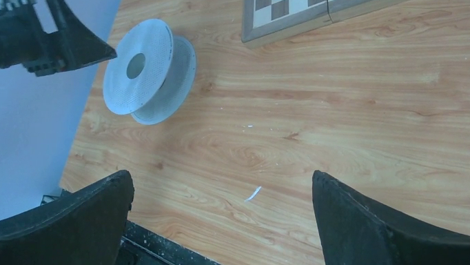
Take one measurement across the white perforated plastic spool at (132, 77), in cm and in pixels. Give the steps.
Actual size: about 19.4 cm
Edge pixels: (115, 112), (162, 21)
Size in pixels = sqrt((162 - 115)^2 + (112 - 21)^2) = 102 px
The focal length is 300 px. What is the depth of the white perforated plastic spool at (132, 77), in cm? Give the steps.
Depth = focal length * actual size / size in pixels = 300 * 19.4 / 102 = 57.1 cm
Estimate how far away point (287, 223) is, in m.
0.39
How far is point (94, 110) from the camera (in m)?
0.74
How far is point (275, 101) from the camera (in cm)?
45.1
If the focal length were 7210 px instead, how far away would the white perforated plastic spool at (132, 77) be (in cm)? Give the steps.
Depth = focal length * actual size / size in pixels = 7210 * 19.4 / 102 = 1371.3 cm
